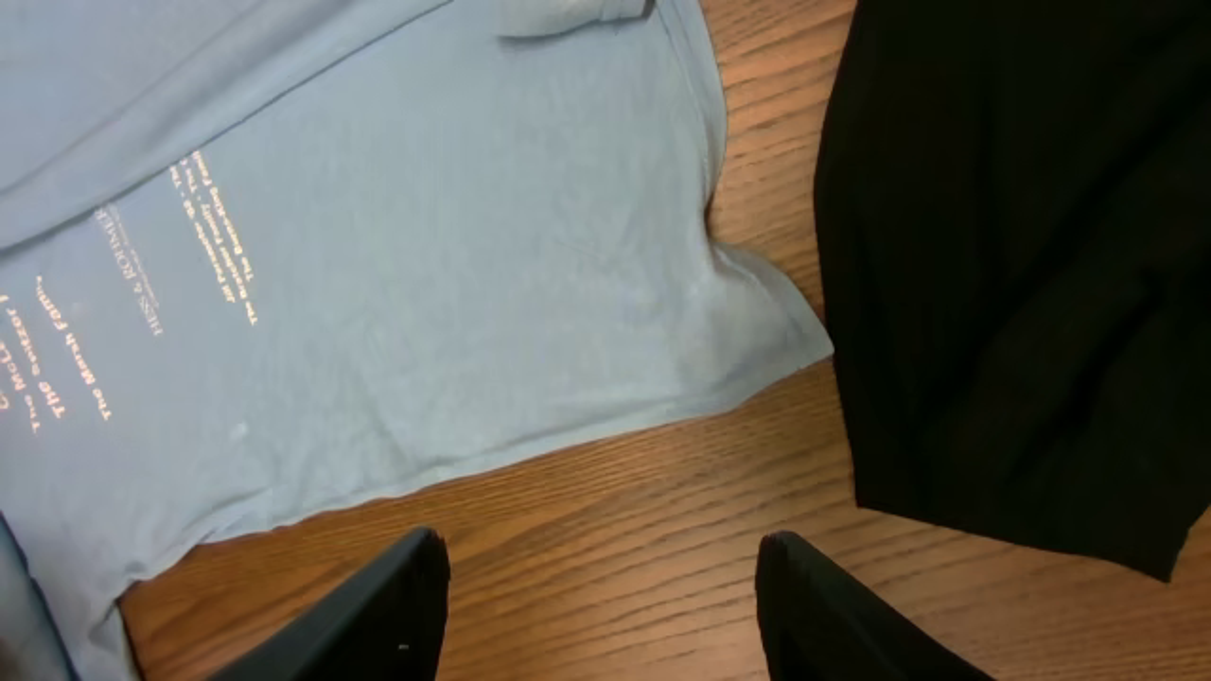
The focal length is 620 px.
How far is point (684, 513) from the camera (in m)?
0.281
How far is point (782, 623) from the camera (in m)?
0.083
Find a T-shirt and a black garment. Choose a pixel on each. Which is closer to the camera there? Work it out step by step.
T-shirt: pixel (409, 294), depth ≈ 29.3 cm
Black garment: pixel (1015, 171), depth ≈ 21.8 cm
Depths: 21.8 < 29.3
Closer to the camera: black garment
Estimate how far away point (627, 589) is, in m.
0.294
